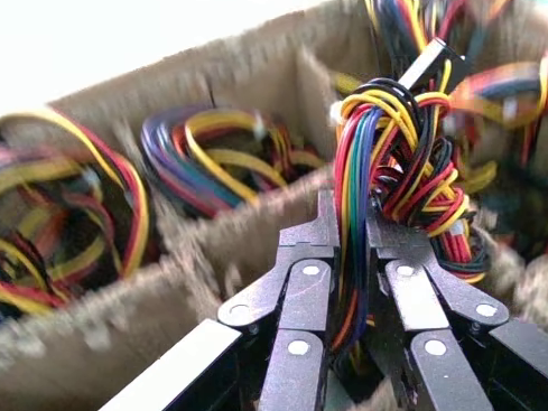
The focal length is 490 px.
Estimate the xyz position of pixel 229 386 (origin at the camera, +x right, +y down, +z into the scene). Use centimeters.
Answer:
(-0.8, 3.4, 9.3)

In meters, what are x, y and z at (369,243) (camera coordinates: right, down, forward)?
(0.025, 0.010, 0.125)

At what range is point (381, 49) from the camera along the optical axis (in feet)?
0.767

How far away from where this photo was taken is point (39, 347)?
6.75 inches

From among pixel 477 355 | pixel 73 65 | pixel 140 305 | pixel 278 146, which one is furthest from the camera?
pixel 73 65

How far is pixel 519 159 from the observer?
0.222m

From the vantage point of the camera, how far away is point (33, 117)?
0.195m

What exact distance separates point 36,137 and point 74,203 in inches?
1.24

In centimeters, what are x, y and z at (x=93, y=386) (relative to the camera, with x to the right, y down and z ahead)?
(-7.0, 7.1, 19.6)

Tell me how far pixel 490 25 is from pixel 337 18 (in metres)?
0.076

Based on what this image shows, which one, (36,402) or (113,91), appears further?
(113,91)

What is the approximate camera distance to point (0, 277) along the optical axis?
17.3 cm

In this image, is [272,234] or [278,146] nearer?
[272,234]

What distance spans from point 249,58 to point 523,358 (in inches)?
7.58

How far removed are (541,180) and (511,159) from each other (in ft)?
0.056

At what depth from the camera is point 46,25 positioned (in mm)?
682

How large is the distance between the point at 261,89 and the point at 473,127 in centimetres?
10.7

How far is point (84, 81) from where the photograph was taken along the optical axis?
8.66 inches

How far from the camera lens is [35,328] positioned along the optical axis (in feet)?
0.562

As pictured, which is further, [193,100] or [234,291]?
[193,100]

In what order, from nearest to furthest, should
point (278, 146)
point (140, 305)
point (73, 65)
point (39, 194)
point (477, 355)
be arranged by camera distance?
point (477, 355) → point (140, 305) → point (39, 194) → point (278, 146) → point (73, 65)

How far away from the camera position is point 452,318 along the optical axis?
9.8 centimetres

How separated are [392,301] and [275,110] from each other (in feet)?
0.570
